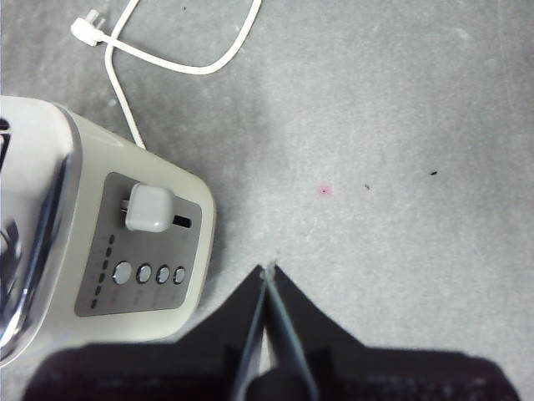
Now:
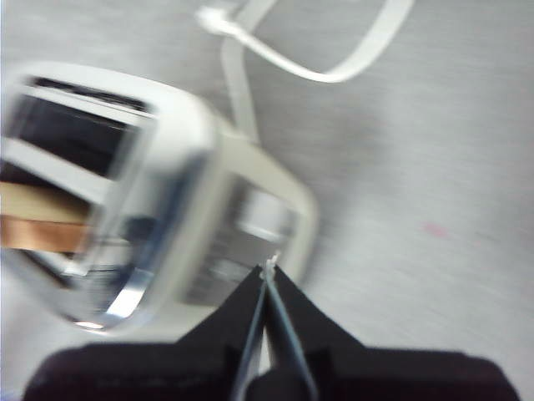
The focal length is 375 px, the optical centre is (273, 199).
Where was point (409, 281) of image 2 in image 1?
[312, 243]
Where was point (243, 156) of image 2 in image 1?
[114, 154]
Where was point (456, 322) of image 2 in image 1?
[359, 268]
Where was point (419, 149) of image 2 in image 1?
[298, 121]
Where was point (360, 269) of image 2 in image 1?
[268, 244]
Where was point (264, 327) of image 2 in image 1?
on the gripper
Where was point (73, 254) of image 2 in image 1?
out of view
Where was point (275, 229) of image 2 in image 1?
[163, 219]
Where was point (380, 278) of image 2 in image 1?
[288, 247]
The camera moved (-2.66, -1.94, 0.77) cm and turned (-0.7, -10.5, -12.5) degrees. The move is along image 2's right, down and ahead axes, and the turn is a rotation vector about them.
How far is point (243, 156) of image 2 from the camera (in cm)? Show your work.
Same point in image 1: (114, 154)
Lens distortion: small
Without the rotation = (114, 154) rotated by (0.7, 10.5, 12.5) degrees = (202, 128)
Disparity in x = 202 - 243 = -41 px
Pixels from centre = 202 - 273 = -71 px
Depth = (focal length * move right - pixels from centre * move ahead) / disparity = (375 * (-2.66) - (-71) * 0.77) / (-41) = (-997.5 - (-54.67)) / (-41) = -942.83 / (-41) = 23.0 cm
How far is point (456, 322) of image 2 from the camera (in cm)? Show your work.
Same point in image 1: (359, 268)
Lens distortion: small
Without the rotation = (359, 268) rotated by (0.7, 10.5, 12.5) degrees = (417, 293)
Disparity in x = 417 - 456 = -39 px
Pixels from centre = 417 - 273 = 144 px
Depth = (focal length * move right - pixels from centre * move ahead) / disparity = (375 * (-2.66) - 144 * 0.77) / (-39) = (-997.5 - 110.88) / (-39) = -1108.38 / (-39) = 28.4 cm
